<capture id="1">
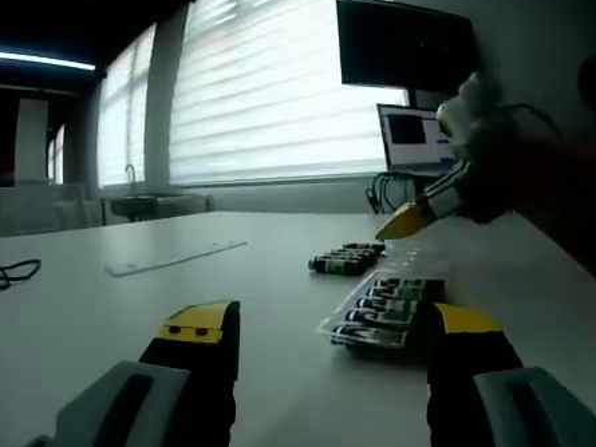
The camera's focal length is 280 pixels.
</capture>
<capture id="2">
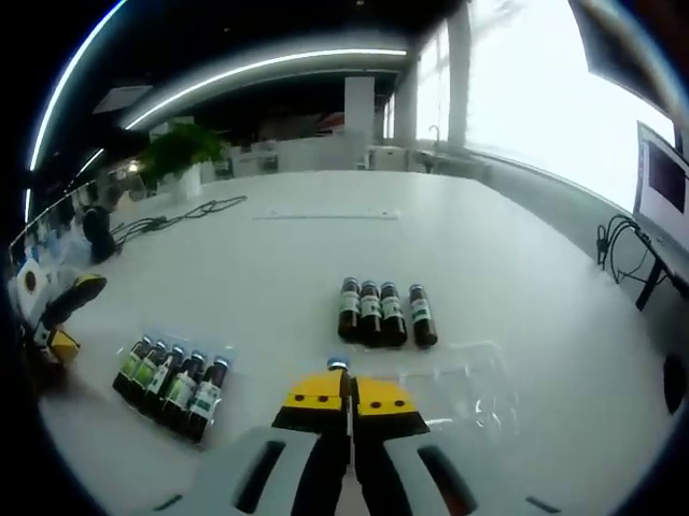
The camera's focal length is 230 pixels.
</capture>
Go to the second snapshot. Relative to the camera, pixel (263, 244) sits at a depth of 33.1 centimeters.
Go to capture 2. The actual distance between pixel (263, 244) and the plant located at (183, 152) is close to 62.5 centimeters.
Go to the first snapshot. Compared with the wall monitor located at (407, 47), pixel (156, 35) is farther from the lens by 144.1 centimeters.
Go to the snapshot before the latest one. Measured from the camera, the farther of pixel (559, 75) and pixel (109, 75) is pixel (109, 75).
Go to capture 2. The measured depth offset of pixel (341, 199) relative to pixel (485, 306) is 32.4 centimeters.
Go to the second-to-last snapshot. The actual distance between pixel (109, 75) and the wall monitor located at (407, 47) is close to 407.5 centimeters.
